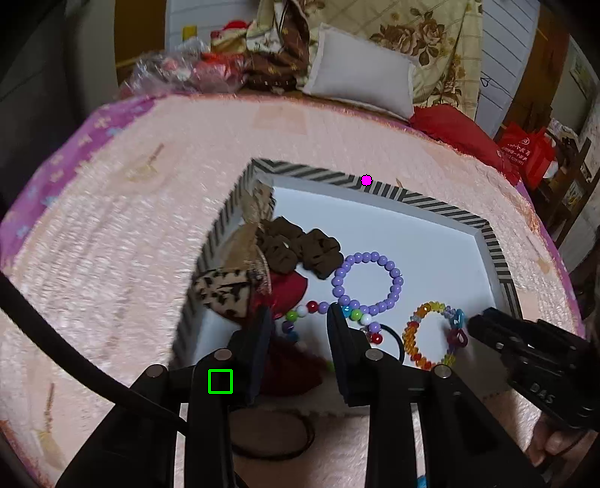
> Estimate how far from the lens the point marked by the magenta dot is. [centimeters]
24.1 cm.
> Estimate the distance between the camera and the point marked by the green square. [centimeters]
6.8 cm.
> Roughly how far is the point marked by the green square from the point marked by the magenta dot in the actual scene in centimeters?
23.6 cm.
